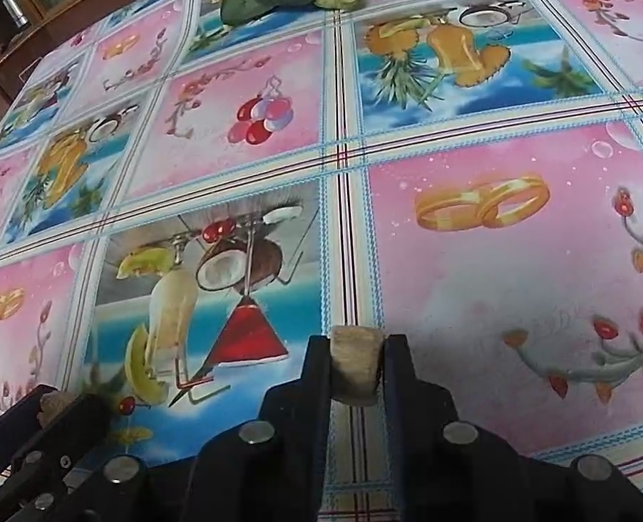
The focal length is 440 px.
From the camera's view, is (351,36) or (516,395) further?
(351,36)

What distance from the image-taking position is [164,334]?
17.8 centimetres

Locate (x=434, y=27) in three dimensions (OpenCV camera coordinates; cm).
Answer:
(6.9, -14.5, 23.9)

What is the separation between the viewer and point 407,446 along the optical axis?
0.07 meters

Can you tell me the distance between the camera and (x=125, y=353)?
180mm

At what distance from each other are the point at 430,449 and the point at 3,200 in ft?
1.32

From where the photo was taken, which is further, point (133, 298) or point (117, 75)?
point (117, 75)

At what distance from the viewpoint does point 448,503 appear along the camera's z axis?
0.07m

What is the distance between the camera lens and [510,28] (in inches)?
8.56

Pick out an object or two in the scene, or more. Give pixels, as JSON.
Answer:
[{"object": "walnut", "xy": [54, 402]}]

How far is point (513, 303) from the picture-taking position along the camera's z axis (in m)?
0.14

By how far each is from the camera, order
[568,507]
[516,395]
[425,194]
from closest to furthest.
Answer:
[568,507]
[516,395]
[425,194]

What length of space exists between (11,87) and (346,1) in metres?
1.38

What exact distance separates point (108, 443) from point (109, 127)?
24.3 centimetres

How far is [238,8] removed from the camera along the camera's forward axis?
0.31 m

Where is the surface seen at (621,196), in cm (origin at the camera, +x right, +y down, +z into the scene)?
(11.7, -2.4, 14.1)

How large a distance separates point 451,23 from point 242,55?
0.15 m

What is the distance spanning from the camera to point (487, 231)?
15.4 centimetres
